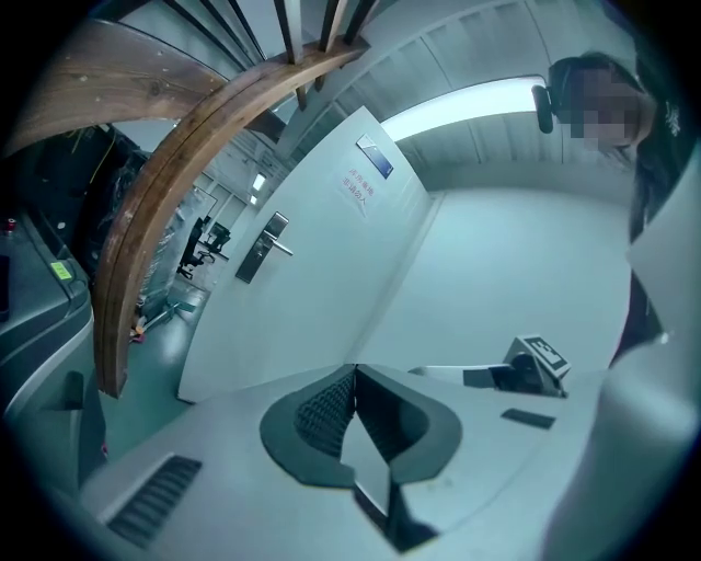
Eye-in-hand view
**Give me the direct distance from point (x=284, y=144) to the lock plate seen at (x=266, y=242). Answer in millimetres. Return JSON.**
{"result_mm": 2237}

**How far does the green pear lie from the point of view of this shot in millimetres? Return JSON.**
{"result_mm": null}

